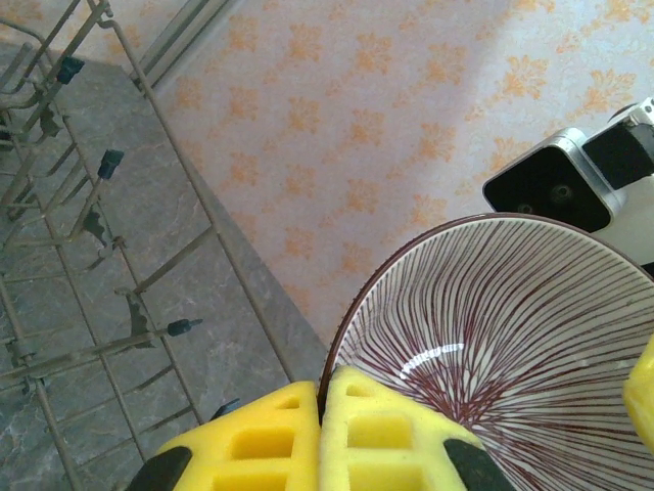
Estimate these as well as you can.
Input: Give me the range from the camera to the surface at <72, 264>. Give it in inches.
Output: Estimated at 13.3 in.
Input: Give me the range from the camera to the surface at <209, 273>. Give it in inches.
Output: Estimated at 18.7 in.
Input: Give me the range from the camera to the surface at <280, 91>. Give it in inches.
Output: Estimated at 22.5 in.
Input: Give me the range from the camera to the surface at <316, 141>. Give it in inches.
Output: Estimated at 22.6 in.
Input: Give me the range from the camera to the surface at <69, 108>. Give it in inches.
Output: Estimated at 17.3 in.
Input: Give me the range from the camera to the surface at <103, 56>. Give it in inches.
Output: Estimated at 21.0 in.
